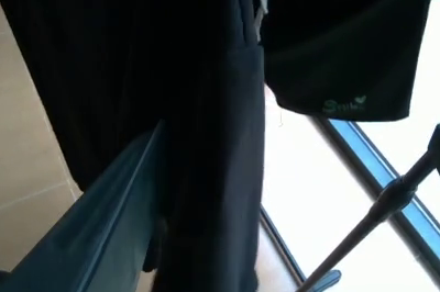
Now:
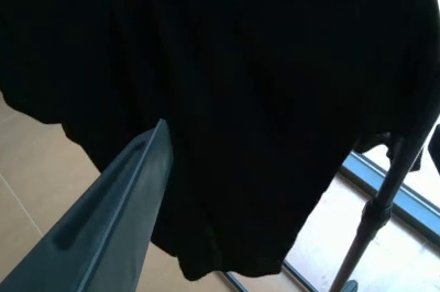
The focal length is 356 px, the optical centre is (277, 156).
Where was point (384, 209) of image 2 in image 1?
[407, 191]
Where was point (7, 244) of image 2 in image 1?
[18, 141]
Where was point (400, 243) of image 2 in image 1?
[394, 247]
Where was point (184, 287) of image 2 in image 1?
hidden
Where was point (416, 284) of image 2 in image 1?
[397, 290]
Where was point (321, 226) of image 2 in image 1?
[321, 210]
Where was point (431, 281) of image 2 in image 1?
out of view
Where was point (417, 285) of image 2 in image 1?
out of view
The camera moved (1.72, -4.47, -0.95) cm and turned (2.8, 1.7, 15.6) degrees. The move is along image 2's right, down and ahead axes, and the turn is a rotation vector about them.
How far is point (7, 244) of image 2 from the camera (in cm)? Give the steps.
Match in image 1: (18, 141)
Lens distortion: too large to triangulate
Depth by eye ≈ 115.3 cm
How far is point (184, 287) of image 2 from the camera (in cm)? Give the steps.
Match in image 1: hidden, so can't triangulate
Depth by eye ≈ 111.4 cm
